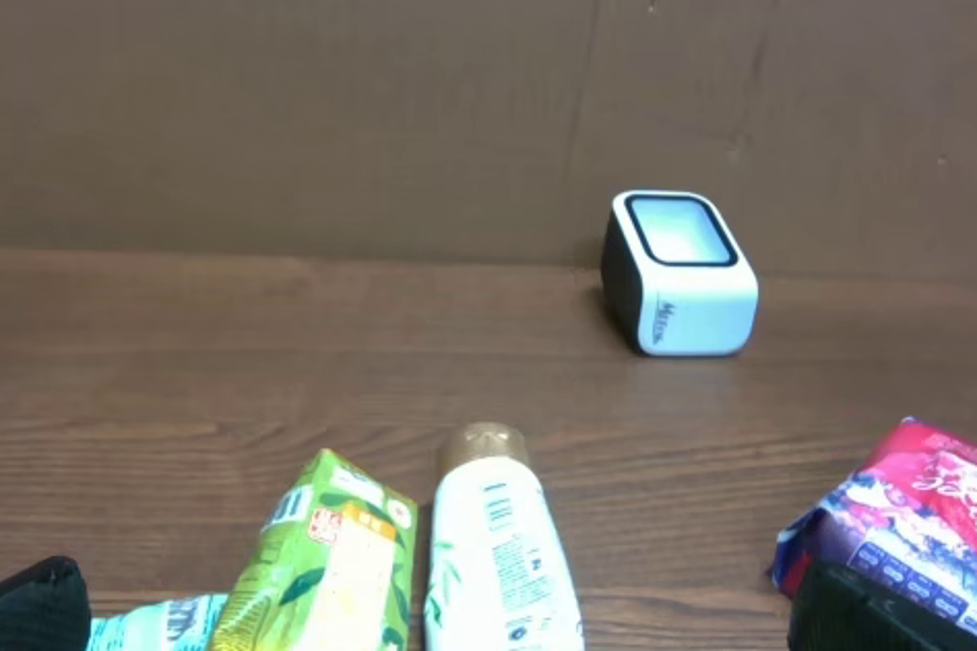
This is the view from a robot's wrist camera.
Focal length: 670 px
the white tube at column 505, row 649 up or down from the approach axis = Down.
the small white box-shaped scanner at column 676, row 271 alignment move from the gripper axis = Right by 17.8cm, down by 8.3cm.
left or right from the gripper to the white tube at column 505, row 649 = Right.
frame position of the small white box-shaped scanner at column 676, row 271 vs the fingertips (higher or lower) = Higher.
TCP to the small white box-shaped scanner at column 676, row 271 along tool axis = 38.8cm.
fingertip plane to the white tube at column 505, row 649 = 9.6cm.
